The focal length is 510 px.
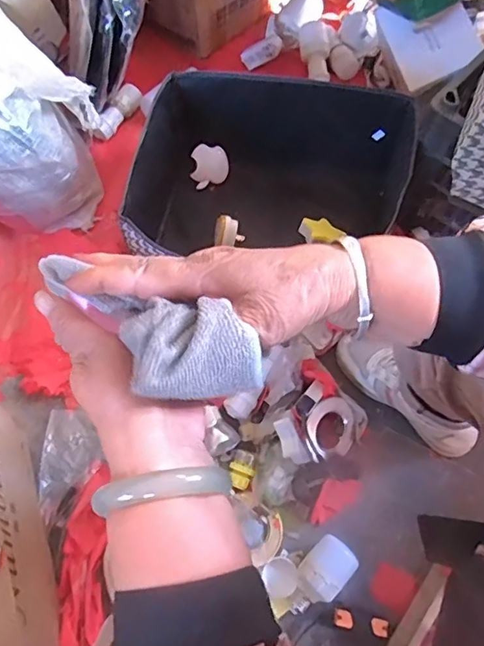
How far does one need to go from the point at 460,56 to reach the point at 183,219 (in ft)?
1.893

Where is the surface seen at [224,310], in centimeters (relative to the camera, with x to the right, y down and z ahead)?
(-0.9, -0.7, 26.3)

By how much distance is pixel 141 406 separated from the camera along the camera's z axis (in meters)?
0.276

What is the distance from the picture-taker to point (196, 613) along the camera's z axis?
0.800ft

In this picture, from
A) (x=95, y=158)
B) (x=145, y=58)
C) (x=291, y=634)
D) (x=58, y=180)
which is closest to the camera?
(x=291, y=634)

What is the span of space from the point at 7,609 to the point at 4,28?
2.540 feet

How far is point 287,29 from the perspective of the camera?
3.563 ft

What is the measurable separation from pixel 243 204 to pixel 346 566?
654 millimetres

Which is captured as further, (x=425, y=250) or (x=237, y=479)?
(x=237, y=479)

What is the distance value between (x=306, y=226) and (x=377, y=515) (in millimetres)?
472

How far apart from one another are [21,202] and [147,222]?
210mm

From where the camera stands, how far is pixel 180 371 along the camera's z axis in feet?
0.831

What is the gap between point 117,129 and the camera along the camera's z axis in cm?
104.7

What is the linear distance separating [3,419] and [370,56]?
0.999 m

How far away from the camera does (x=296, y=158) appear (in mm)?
944

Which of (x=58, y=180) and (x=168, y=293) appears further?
(x=58, y=180)

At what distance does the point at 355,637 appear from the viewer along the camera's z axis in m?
0.679

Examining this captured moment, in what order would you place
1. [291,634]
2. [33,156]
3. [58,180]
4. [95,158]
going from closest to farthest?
1. [291,634]
2. [33,156]
3. [58,180]
4. [95,158]

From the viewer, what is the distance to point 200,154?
95.4 centimetres

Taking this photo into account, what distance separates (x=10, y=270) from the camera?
917 millimetres

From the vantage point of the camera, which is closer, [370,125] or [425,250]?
[425,250]

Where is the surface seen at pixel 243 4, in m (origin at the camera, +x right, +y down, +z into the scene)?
(0.003, -0.687, 1.096)

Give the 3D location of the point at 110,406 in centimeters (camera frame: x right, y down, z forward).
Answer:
(-7.1, 4.5, 27.5)
